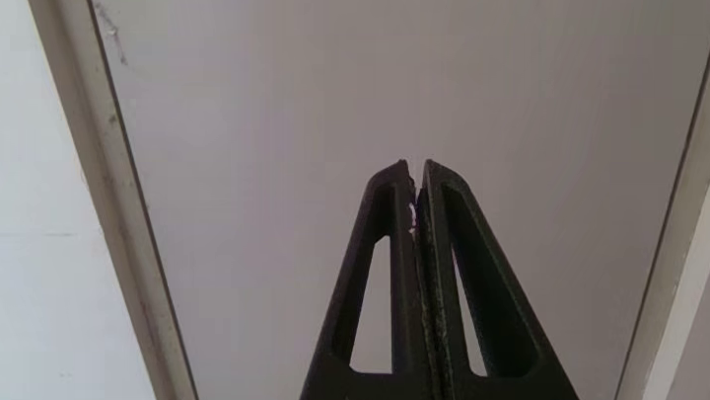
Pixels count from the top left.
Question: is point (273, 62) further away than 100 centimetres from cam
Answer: Nope

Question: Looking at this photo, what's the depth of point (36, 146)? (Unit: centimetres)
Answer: Around 57.1 centimetres

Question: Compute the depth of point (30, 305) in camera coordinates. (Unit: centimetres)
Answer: Around 67.7 centimetres

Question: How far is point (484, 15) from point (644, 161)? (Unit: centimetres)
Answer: Around 21.3 centimetres

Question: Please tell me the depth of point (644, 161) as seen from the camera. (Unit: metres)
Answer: Around 0.596 metres

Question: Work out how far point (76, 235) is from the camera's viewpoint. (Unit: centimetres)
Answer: Around 62.4 centimetres

